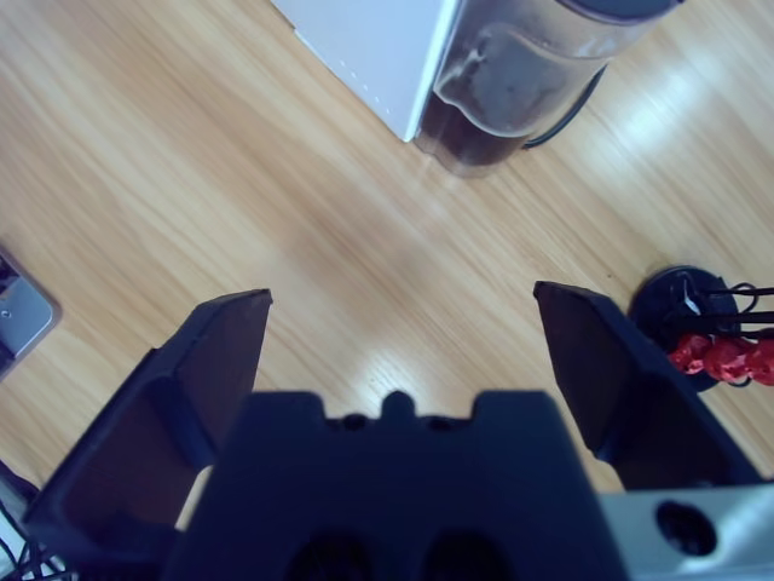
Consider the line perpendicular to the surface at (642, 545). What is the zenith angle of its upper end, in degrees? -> 50
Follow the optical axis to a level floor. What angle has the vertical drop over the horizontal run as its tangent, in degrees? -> 83
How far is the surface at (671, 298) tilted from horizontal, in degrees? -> 11
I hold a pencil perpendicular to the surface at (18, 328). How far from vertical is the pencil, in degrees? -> 1
